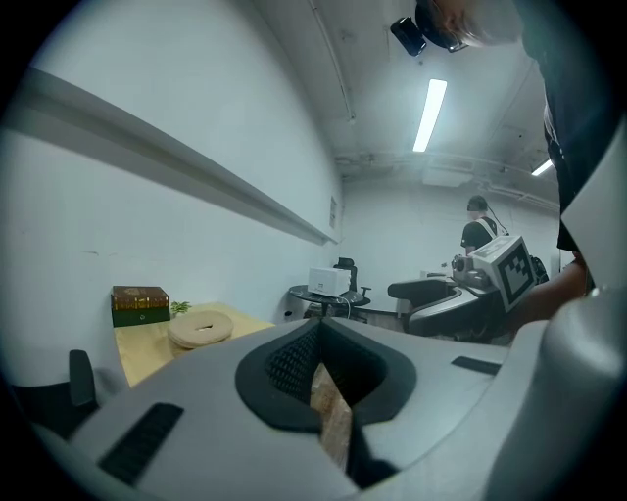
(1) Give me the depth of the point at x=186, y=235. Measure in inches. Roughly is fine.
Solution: That's 24 in.
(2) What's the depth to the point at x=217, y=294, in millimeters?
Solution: Maybe 802 mm.
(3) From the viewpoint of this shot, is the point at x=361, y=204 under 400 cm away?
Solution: yes
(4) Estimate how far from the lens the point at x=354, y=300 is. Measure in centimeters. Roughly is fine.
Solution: Approximately 126 cm.
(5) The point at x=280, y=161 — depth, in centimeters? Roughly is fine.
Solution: About 107 cm.
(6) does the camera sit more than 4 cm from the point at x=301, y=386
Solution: yes
